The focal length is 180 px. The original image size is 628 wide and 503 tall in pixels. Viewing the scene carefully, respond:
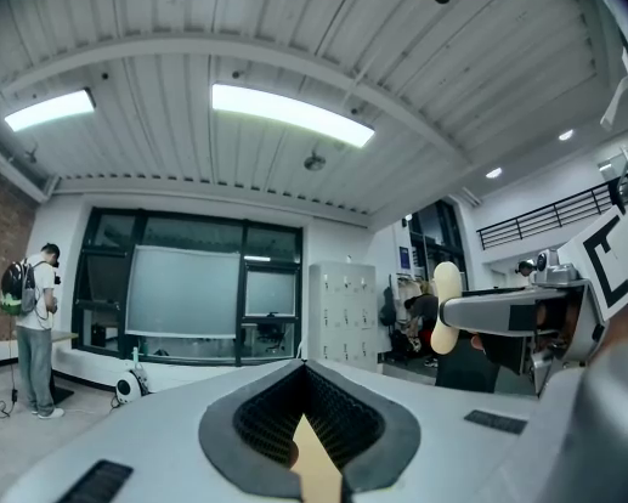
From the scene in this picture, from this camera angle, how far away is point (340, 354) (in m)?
2.00

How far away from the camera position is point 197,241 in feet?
7.87

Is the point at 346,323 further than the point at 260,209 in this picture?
No

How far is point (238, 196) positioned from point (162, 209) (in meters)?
1.21

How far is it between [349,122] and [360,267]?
5.736ft

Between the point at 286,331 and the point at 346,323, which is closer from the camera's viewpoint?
the point at 346,323

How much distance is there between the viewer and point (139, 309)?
1.76m

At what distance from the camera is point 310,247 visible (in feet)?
9.04

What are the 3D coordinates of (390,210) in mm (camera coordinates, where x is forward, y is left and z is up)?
(2880, -1240, 673)

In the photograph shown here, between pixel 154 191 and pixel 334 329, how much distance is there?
2.94 m

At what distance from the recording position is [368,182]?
95.51 inches

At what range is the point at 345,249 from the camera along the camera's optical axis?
9.821 feet

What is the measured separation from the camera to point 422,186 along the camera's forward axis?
232.2 centimetres

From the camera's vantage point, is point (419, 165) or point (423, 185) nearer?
point (419, 165)

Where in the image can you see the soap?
[447, 281]

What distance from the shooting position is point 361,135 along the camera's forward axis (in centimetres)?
129.2

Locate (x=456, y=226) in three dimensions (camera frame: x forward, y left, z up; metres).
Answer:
(5.863, -5.182, 1.009)

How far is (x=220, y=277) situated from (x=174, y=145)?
175.5 cm
